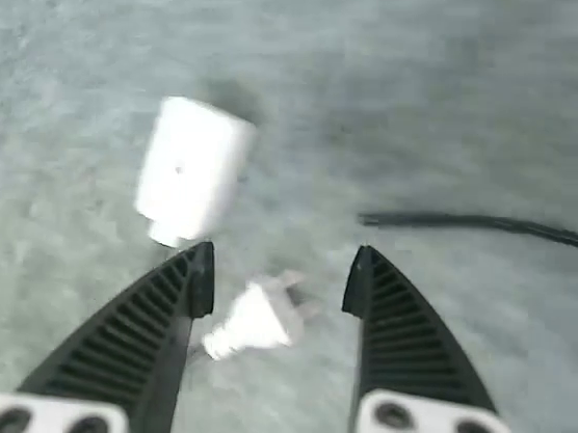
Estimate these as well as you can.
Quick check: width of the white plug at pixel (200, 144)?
That'd be about 36 millimeters.

